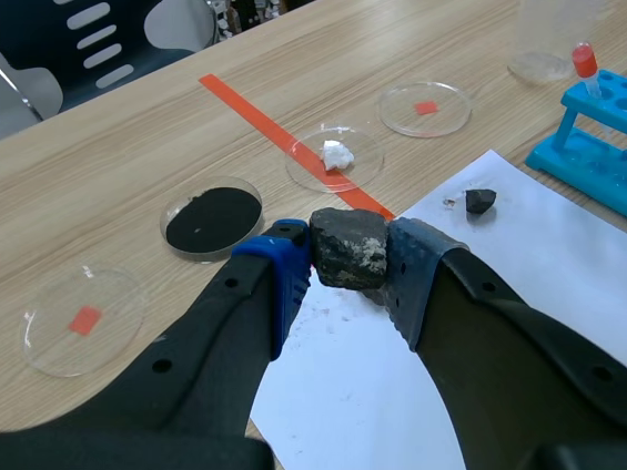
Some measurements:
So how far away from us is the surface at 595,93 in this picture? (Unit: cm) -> 31.0 centimeters
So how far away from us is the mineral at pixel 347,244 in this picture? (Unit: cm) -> 13.7 centimeters
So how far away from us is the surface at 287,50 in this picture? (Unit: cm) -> 54.2 centimeters
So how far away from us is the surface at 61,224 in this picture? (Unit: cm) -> 38.2 centimeters
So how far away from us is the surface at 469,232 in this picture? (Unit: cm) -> 33.6 centimeters
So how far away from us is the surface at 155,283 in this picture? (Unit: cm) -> 33.2 centimeters
